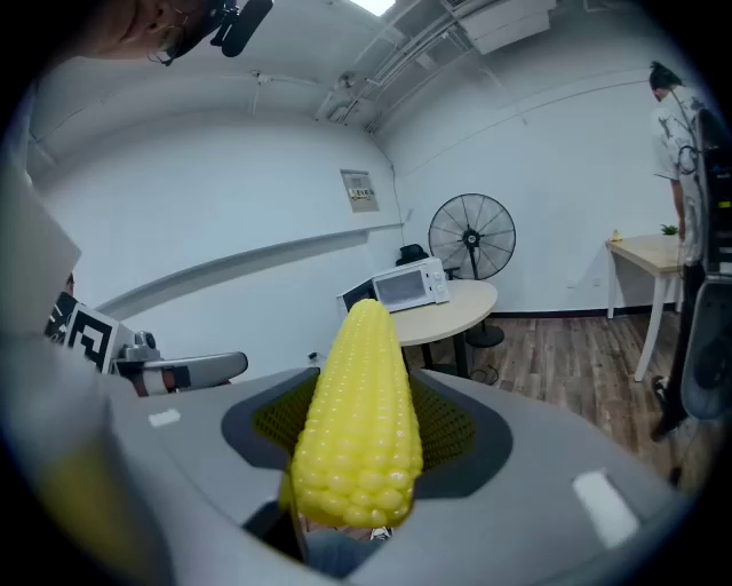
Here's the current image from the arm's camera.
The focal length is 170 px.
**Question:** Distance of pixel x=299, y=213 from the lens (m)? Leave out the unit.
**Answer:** 1.46

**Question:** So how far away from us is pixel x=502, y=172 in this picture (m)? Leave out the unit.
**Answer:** 1.27

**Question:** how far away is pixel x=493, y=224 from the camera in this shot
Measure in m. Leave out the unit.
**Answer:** 1.24

